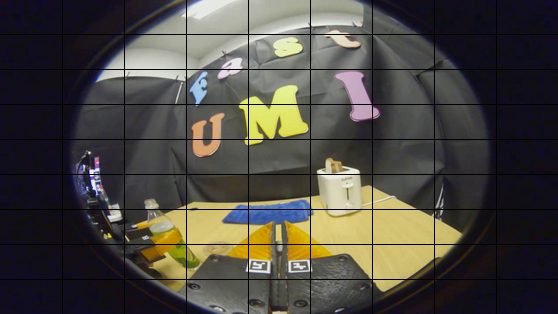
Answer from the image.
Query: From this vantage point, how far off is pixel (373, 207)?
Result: Pixel (373, 207) sits about 40.2 cm away.
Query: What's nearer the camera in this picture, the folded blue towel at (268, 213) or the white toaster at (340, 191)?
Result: The closer one is the white toaster.
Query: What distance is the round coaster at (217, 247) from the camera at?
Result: It's 32.8 cm away.
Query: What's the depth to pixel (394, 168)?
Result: About 50.5 cm.
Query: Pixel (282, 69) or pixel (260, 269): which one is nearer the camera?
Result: Pixel (260, 269).
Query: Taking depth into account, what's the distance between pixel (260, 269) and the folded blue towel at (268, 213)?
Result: Roughly 51.2 cm in a straight line.
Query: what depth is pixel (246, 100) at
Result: Looks like 72.7 cm.
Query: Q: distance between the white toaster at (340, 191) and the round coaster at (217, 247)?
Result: Roughly 41.3 cm.
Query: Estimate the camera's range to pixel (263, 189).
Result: About 77.0 cm from the camera.
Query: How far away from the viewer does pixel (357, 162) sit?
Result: Pixel (357, 162) sits about 59.6 cm away.
